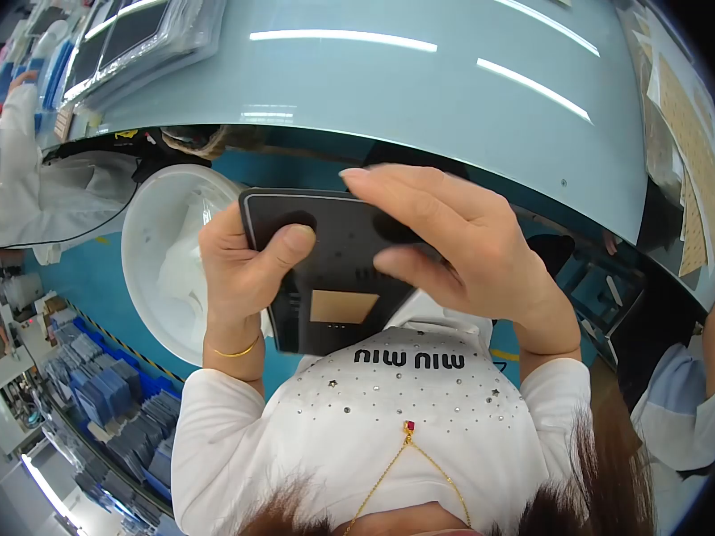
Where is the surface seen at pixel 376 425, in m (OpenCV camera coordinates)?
(0.016, 0.120, 0.186)

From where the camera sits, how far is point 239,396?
0.847ft

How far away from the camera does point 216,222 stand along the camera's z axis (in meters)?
0.147

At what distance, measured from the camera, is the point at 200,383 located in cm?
24.4

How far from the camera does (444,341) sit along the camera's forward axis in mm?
259

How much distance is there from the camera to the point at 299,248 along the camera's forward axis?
153mm

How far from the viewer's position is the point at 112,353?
1.455m

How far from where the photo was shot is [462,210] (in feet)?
0.427

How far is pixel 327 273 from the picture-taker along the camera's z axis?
31.0 cm

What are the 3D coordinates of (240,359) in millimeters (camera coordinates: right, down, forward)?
(-128, 101, 272)

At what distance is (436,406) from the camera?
20.3cm

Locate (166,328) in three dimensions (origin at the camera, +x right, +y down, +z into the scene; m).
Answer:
(-0.558, 0.174, 0.653)
